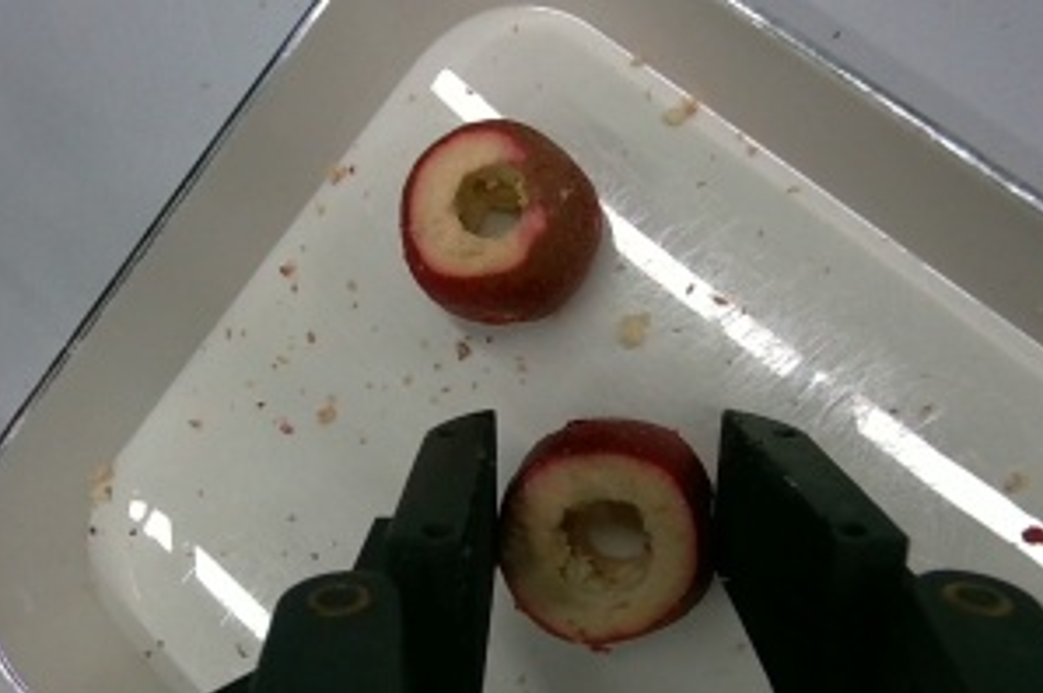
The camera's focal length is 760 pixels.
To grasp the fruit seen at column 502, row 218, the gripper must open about 2.8 cm.
